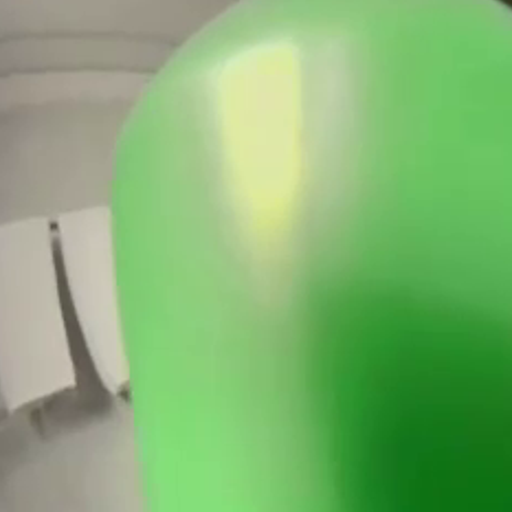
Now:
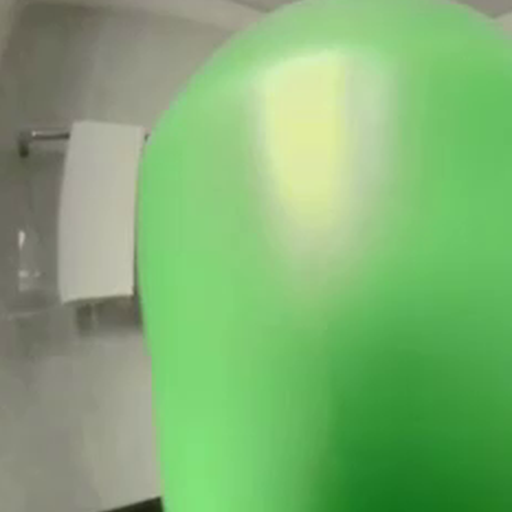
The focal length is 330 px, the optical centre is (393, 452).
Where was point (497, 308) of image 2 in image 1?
moved
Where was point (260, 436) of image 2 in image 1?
moved
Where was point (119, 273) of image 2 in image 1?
[57, 367]
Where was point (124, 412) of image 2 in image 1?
[104, 502]
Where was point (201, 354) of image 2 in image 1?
moved
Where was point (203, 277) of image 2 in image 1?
moved
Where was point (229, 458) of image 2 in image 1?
moved
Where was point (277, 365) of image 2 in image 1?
moved
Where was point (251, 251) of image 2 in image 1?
moved
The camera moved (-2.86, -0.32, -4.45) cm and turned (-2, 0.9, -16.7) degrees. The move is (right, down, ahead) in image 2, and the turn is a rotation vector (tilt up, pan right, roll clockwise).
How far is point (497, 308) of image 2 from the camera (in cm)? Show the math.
Same point in image 1: it moved, so can't triangulate
Depth by eye: about 3.9 cm
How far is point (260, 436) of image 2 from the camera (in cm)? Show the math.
Same point in image 1: it moved, so can't triangulate
Depth by eye: about 3.8 cm
